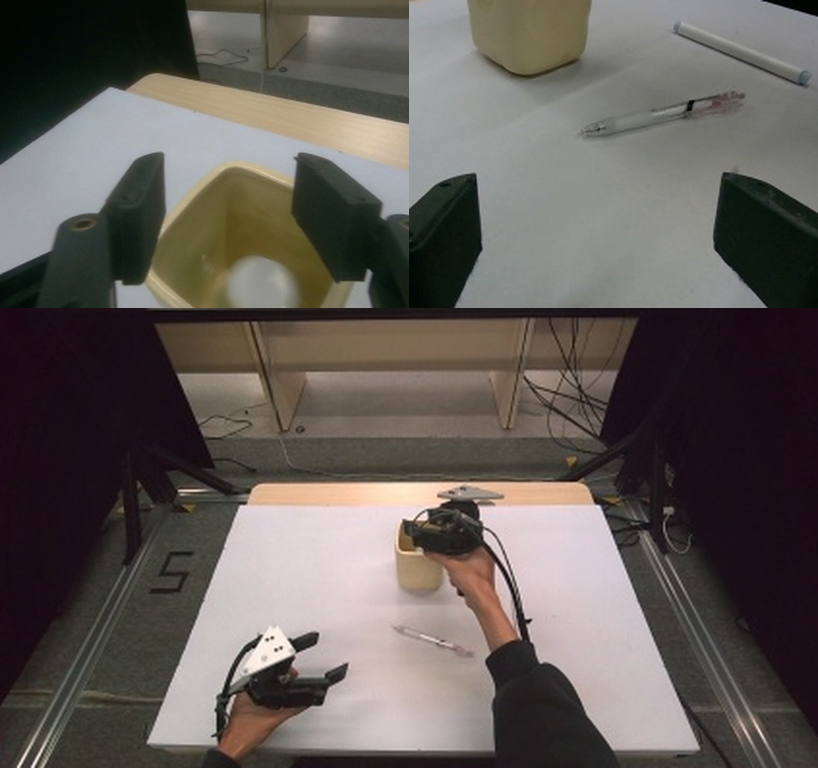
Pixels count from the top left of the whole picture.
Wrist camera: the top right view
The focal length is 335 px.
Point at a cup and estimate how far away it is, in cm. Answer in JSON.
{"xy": [529, 23], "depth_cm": 24.1}
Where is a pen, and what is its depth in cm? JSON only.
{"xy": [664, 115], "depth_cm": 24.9}
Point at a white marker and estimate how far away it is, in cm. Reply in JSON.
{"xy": [742, 52], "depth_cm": 33.5}
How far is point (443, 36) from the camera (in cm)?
32.8
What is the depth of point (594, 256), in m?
0.165
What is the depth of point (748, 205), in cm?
8.3
